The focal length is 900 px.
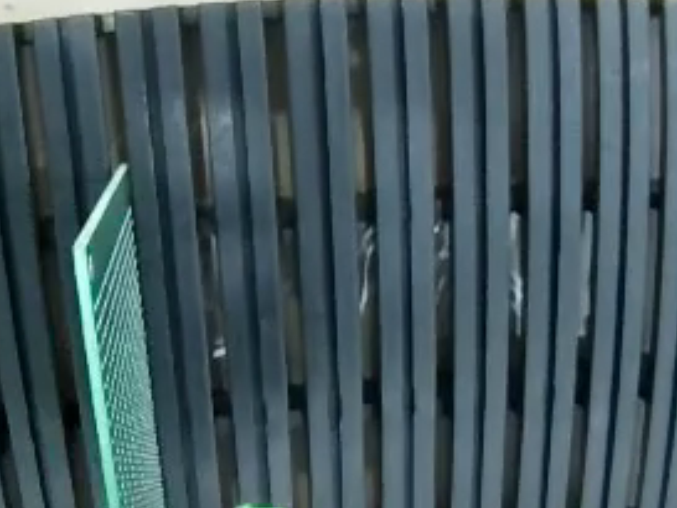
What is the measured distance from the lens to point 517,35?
0.582 feet

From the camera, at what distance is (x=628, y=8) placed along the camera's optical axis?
17.6 centimetres

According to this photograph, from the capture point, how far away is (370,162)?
0.590 ft

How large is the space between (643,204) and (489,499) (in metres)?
0.07

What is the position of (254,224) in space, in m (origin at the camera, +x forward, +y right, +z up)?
(0.176, -0.016, 0.006)

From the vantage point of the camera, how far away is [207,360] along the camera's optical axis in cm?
18.2

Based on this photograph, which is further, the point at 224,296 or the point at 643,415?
the point at 643,415

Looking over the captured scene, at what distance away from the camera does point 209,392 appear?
0.597ft

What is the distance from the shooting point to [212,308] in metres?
0.18

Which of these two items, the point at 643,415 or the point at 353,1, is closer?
the point at 353,1

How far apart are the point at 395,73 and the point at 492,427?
78mm

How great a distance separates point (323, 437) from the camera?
0.19 m

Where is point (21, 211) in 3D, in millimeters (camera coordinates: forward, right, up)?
(168, -62, 9)

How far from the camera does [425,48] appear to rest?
0.564 ft

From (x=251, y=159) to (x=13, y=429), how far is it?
7.6 cm

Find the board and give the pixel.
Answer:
(125, 449)
